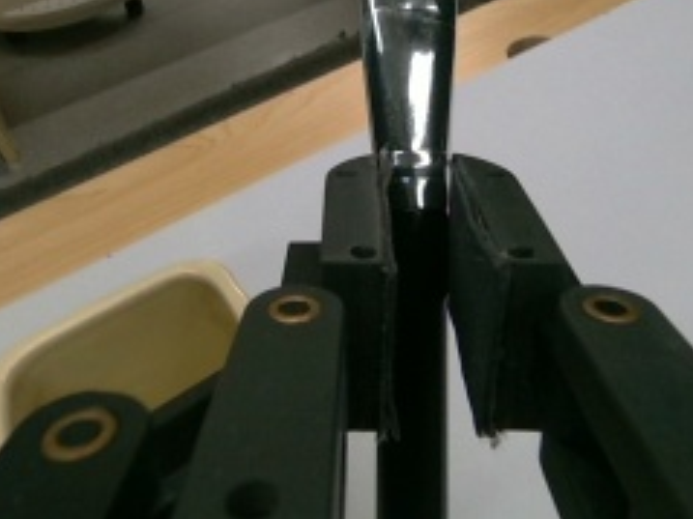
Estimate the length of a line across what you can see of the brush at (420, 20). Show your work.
Actual span ≈ 1.4 cm
Edges: (363, 20), (453, 20)
Apparent span = 453 - 363 = 90 px
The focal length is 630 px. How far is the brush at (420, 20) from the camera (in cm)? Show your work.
Distance = focal length · actual span / apparent span = 630 · 1.4 / 90 = 9.8 cm
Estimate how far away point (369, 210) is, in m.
0.087
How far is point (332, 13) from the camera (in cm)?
173.1
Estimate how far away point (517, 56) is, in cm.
45.8
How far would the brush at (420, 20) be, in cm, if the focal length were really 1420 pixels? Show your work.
Distance = focal length · actual span / apparent span = 1420 · 1.4 / 90 = 22.1 cm
